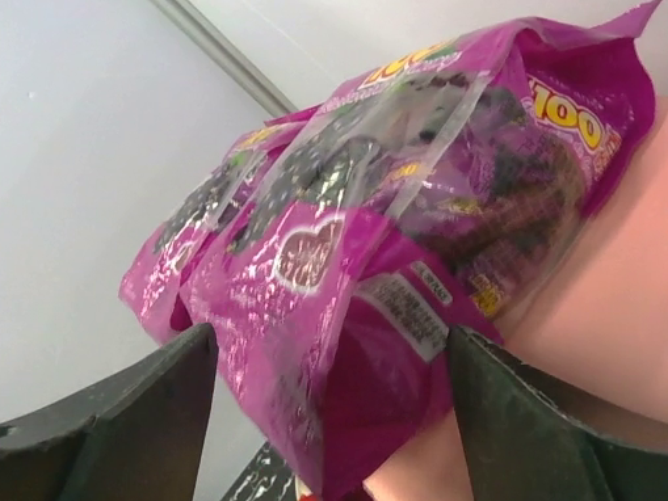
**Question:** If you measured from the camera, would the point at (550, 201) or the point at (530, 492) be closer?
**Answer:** Closer: the point at (530, 492)

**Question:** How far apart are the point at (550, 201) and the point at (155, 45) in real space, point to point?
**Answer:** 692 mm

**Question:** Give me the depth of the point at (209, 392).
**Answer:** I'd estimate 131 mm.

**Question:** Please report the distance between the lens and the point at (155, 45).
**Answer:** 708 mm.

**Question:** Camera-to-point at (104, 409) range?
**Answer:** Roughly 81 mm from the viewpoint.

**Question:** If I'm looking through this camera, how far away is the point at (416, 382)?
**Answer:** Close to 129 mm.

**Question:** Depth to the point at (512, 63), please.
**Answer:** Maybe 149 mm.

